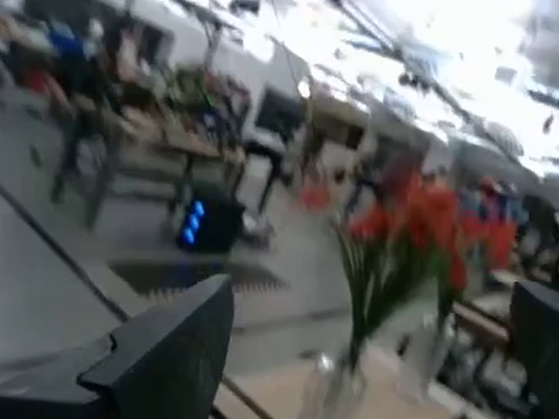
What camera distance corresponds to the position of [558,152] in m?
4.051

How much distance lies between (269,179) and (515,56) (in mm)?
2506

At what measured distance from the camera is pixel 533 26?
11.698ft

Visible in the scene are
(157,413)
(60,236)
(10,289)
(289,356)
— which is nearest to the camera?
(157,413)

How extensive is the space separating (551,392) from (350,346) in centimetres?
40.1

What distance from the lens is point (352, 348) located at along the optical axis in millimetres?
473

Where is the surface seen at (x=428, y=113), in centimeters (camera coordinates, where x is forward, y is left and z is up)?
(420.9, -139.0, 89.5)

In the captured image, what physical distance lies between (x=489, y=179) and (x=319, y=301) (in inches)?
79.84

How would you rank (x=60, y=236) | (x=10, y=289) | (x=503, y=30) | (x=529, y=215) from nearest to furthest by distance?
(x=10, y=289), (x=60, y=236), (x=503, y=30), (x=529, y=215)

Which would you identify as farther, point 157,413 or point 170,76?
point 170,76

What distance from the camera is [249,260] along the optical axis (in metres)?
3.971

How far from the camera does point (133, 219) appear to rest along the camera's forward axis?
3.901m

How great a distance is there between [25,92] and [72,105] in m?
0.339

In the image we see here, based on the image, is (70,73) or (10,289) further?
(70,73)

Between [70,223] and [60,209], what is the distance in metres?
0.239

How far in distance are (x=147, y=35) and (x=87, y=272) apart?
6.752ft

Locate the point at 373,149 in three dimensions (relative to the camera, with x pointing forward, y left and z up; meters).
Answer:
(4.317, -0.897, 0.566)

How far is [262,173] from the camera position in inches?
171.29

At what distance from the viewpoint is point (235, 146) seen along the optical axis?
412.4cm

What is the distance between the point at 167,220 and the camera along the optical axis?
416.7 cm

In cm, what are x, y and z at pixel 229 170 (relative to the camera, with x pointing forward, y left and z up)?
(411.5, 41.8, 33.2)

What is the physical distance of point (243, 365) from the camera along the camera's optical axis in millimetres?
2522

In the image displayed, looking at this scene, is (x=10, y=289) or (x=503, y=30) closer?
(x=10, y=289)
